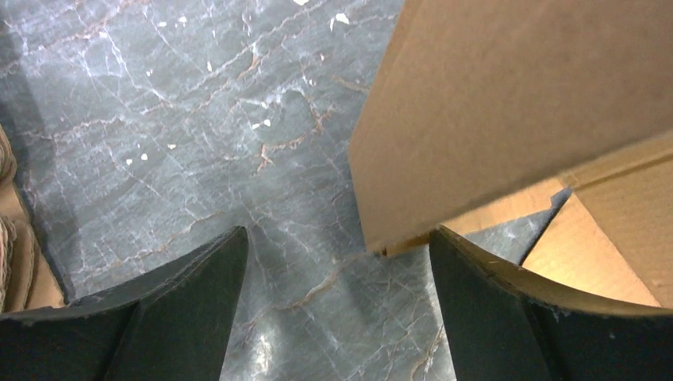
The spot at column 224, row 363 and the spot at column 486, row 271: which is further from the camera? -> the spot at column 224, row 363
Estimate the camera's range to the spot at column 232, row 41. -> about 0.179 metres
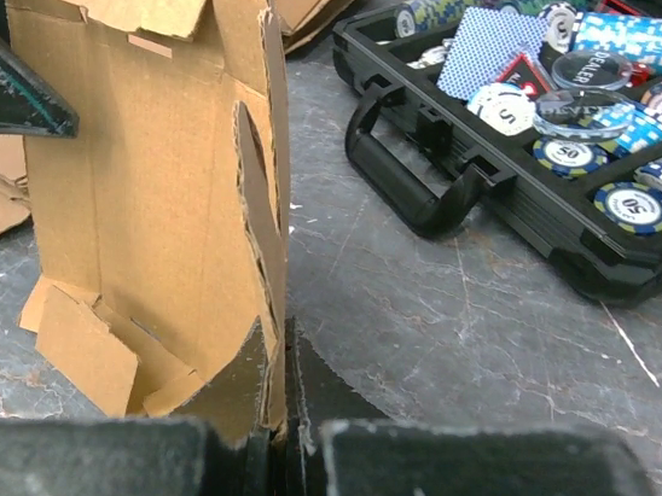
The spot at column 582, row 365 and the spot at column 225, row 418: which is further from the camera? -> the spot at column 582, row 365
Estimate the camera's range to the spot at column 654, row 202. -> about 0.310 metres
